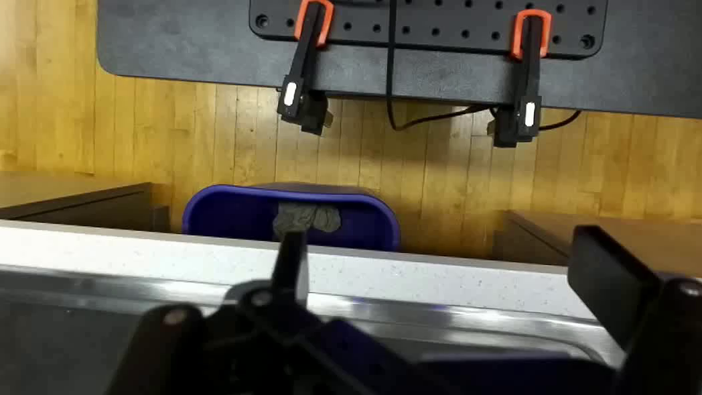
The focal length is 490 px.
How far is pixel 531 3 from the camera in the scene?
1.379ft

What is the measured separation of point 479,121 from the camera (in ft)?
4.364

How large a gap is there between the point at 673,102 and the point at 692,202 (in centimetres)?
108.6

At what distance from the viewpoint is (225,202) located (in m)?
1.078

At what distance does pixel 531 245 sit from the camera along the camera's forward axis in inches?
37.67

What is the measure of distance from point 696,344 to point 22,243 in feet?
1.960

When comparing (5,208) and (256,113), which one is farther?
(256,113)

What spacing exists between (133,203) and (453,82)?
1.034m

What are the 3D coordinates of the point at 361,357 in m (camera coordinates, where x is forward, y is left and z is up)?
(0.088, -0.002, -0.029)

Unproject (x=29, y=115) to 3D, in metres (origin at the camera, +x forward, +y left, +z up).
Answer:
(1.376, 0.912, 0.232)

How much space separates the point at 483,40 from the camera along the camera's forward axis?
426 millimetres

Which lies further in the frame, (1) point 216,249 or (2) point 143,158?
(2) point 143,158

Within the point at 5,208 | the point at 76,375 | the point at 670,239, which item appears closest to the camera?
the point at 76,375

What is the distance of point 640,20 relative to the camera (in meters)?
0.425

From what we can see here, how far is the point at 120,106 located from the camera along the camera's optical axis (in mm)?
1359

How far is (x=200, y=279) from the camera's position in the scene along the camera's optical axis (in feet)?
1.666

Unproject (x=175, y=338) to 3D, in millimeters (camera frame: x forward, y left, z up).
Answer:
(100, 36, -29)

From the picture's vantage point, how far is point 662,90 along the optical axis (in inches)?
16.94

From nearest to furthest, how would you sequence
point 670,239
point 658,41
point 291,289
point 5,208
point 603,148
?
point 291,289 < point 658,41 < point 5,208 < point 670,239 < point 603,148

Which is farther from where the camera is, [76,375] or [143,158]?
[143,158]

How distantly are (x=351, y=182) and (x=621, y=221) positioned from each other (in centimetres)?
69.7

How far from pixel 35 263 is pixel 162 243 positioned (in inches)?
5.71

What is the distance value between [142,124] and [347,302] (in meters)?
1.094
